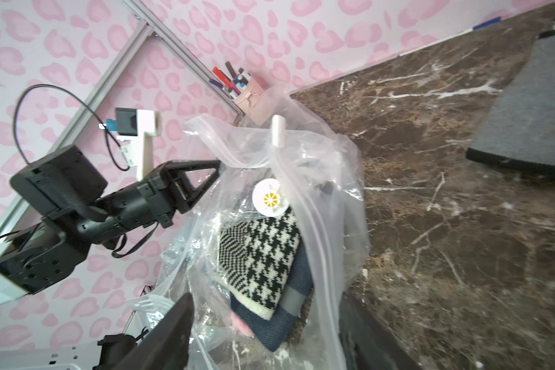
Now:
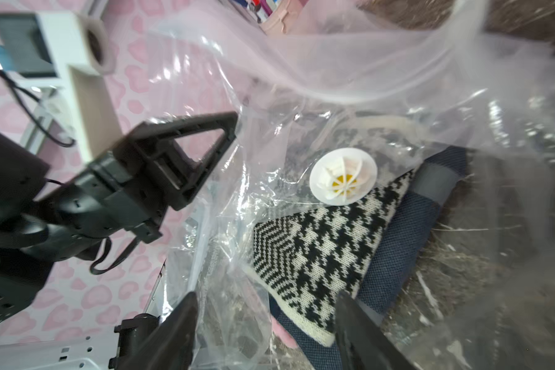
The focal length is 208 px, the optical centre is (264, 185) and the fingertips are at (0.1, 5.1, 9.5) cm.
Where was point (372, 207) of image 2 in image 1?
[291, 221]
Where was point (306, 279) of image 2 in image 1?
[253, 273]
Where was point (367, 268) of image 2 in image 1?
[291, 262]
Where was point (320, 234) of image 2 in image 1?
[262, 241]
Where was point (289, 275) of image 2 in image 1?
[242, 272]
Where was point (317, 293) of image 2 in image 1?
[260, 281]
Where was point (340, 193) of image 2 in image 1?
[268, 205]
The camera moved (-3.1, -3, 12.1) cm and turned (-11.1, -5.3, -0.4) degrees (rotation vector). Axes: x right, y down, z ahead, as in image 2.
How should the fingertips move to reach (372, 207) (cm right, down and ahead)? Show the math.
Same point in image 1: (291, 221)
Lens distortion: small
With the camera's turn undone = (291, 221) rotated by (11.1, 5.3, 0.4) degrees = (310, 181)
Shift in x = 310 - 372 = -62 px
Pixels from centre = 310 - 264 = 46 px
Depth = (focal length * move right - pixels from centre * move ahead) / shift = (208 * (-3.1) - 46 * 12.1) / (-62) = (-644.8 - 556.6) / (-62) = -1201.4 / (-62) = 19.4 cm
Right of the camera: about 10.0 cm
Down from the camera: about 1.9 cm
From the fingertips = (right, down, depth) - fingertips = (10.0, 1.9, 19.4) - (0.1, 5.1, 9.5) = (9.9, -3.2, 9.9) cm
Is that point where the fingertips would close? no
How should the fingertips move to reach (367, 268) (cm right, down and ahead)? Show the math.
Same point in image 1: (291, 262)
Lens distortion: small
With the camera's turn undone = (291, 262) rotated by (11.1, 5.3, 0.4) degrees = (309, 220)
Shift in x = 309 - 367 = -58 px
Pixels from centre = 309 - 264 = 45 px
Depth = (focal length * move right - pixels from centre * move ahead) / shift = (208 * (-3.1) - 45 * 12.1) / (-58) = (-644.8 - 544.5) / (-58) = -1189.3 / (-58) = 20.5 cm
Right of the camera: about 10.1 cm
Down from the camera: about 7.6 cm
From the fingertips = (right, down, depth) - fingertips = (10.1, 7.6, 20.5) - (0.1, 5.1, 9.5) = (10.0, 2.5, 11.0) cm
Is that point where the fingertips would close? no
